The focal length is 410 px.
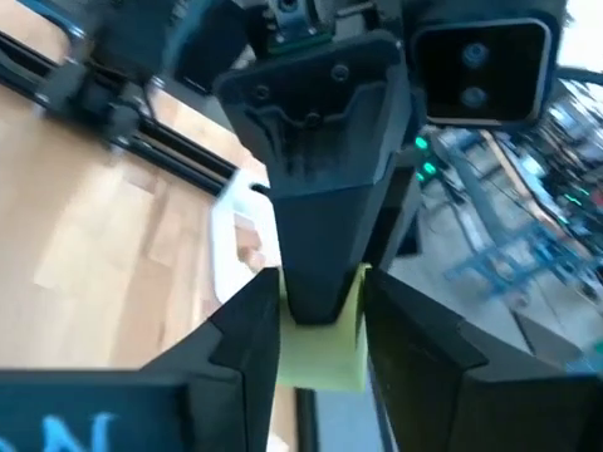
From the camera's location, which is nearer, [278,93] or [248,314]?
[248,314]

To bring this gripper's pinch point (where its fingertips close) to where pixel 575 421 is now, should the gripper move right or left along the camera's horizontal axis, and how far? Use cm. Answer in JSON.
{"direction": "right", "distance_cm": 2.4}

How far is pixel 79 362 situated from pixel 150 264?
14.7 centimetres

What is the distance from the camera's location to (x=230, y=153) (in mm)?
750

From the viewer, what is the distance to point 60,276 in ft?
1.317

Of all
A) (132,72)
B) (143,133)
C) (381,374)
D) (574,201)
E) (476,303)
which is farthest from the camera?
(574,201)

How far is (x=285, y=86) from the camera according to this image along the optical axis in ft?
0.428

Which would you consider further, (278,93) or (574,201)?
(574,201)

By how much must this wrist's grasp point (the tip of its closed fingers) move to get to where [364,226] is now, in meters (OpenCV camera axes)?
(0.015, -0.018, 0.005)

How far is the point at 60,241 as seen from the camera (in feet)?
1.386

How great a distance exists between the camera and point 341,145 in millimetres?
123

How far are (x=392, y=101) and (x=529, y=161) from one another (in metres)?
4.160

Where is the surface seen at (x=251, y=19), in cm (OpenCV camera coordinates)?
(-1.7, -7.0, 13.6)

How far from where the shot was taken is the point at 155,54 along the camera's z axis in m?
0.480

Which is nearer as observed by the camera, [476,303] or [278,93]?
[278,93]

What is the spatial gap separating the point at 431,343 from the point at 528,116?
0.130m

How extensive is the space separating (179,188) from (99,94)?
0.167 metres

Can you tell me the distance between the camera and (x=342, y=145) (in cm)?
12.2

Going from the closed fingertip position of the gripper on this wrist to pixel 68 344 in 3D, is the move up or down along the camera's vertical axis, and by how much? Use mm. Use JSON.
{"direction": "down", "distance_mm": 95}

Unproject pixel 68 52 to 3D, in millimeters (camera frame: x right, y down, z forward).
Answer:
(-357, -267, 591)

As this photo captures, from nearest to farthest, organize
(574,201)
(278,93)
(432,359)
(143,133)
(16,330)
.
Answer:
1. (432,359)
2. (278,93)
3. (16,330)
4. (143,133)
5. (574,201)

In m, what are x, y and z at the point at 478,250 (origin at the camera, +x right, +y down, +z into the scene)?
(1.468, 0.203, 3.484)

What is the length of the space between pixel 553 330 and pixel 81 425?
444.3 centimetres

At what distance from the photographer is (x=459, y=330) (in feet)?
0.236

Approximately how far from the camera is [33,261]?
1.278ft

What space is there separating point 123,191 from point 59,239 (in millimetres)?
120

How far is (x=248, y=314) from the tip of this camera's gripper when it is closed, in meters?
0.036
